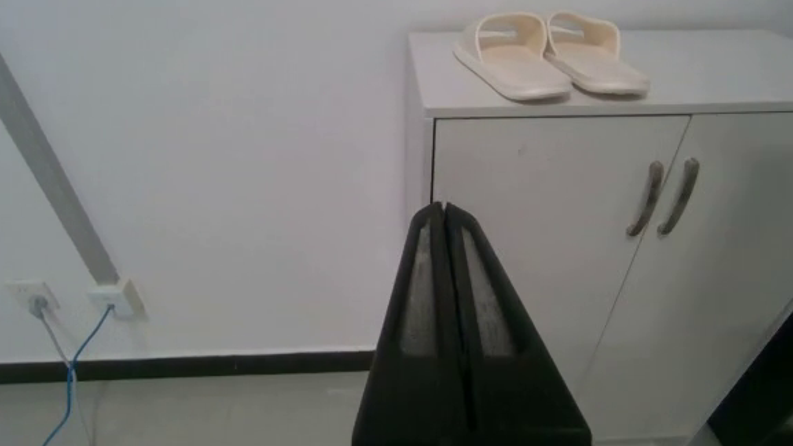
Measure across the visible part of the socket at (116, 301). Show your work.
Actual size ≈ 8.9 cm
Endpoints: (95, 307), (138, 296)
Apparent size = sqrt((138 - 95)^2 + (307 - 296)^2) = 44 px
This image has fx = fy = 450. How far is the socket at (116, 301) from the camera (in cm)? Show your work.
Distance = focal length * actual size / apparent size = 450 * 8.9 / 44 = 91.0 cm
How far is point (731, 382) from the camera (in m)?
0.777
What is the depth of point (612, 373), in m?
0.765
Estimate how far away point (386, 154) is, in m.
0.813
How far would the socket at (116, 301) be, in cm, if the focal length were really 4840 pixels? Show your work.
Distance = focal length * actual size / apparent size = 4840 * 8.9 / 44 = 979.0 cm
